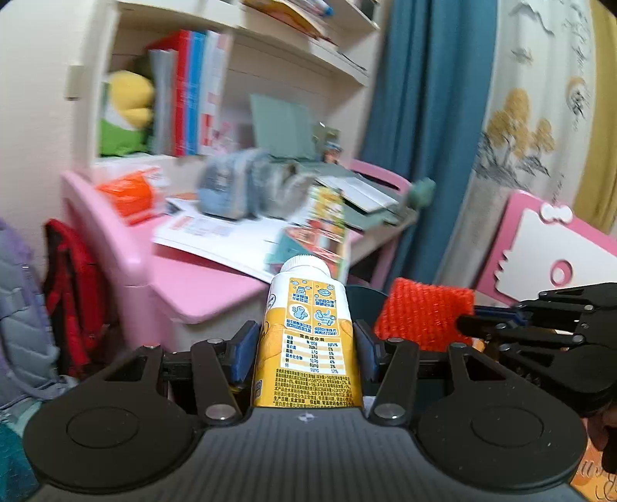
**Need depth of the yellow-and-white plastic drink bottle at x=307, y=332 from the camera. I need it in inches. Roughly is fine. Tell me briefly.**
Its depth is about 5 in.

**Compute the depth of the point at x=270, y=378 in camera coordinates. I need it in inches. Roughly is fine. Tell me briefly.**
I'd estimate 4 in.

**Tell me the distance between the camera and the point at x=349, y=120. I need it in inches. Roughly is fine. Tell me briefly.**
The camera is 46 in from the point at x=349, y=120.

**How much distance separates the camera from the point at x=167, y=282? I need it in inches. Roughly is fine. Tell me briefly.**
12 in.

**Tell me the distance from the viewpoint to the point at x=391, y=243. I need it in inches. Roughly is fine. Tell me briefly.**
49 in, roughly.

